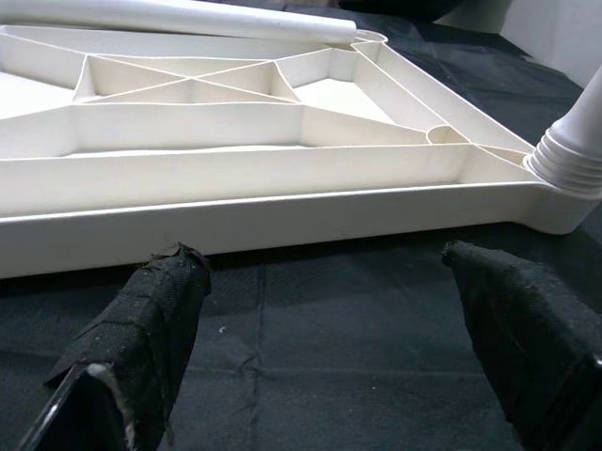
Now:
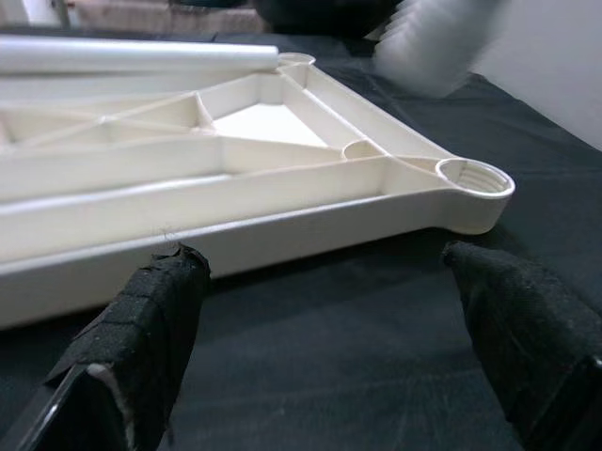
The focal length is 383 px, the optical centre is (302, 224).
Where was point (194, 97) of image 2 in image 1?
[271, 64]
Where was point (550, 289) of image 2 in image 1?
on the gripper
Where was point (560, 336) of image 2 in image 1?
on the gripper
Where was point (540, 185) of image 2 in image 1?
out of view
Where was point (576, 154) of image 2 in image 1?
out of view
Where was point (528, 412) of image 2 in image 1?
on the gripper
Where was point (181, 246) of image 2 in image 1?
on the gripper
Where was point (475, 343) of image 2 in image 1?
on the gripper
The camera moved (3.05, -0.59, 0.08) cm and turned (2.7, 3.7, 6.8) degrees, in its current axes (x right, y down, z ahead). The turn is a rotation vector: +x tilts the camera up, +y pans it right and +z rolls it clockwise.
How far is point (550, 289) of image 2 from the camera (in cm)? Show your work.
In image 1: it moves with the camera, so can't triangulate
Estimated depth ≈ 7.0 cm
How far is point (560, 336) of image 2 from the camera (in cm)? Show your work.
In image 1: it moves with the camera, so can't triangulate
Estimated depth ≈ 6.2 cm
